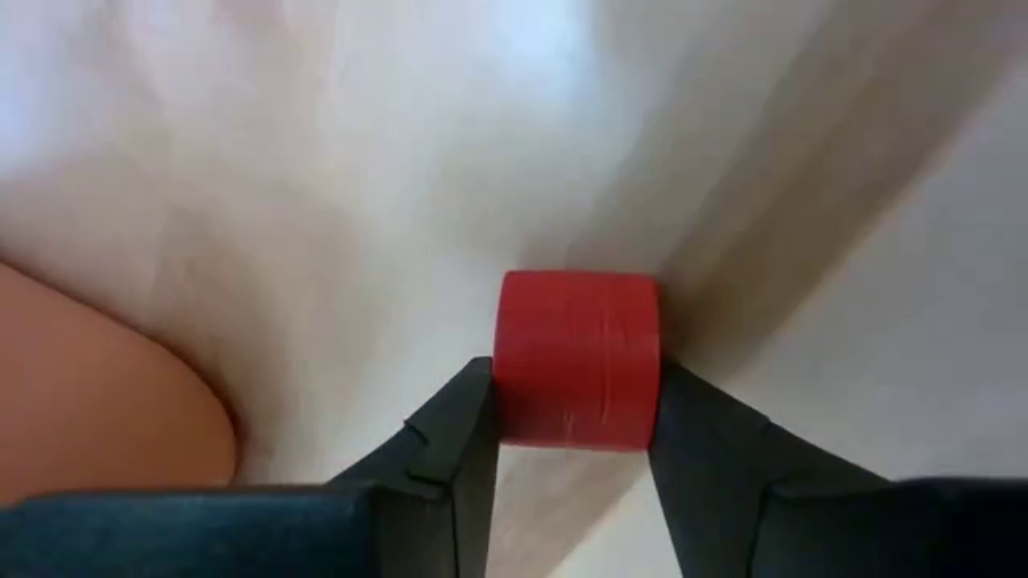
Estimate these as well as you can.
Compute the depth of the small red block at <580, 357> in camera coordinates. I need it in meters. About 0.086m.
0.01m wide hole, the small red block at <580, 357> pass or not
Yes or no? No
